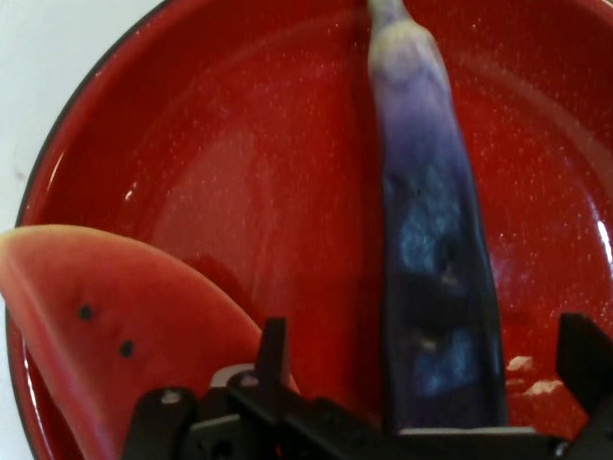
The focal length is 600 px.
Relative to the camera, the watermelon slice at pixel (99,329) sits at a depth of 16.2 centimeters.
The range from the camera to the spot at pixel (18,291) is 15.5 centimeters.
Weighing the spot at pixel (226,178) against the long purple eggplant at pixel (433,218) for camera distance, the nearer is the long purple eggplant at pixel (433,218).
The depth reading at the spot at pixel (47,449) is 20.0 centimeters.
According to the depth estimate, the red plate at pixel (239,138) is 23.5 centimeters from the camera.
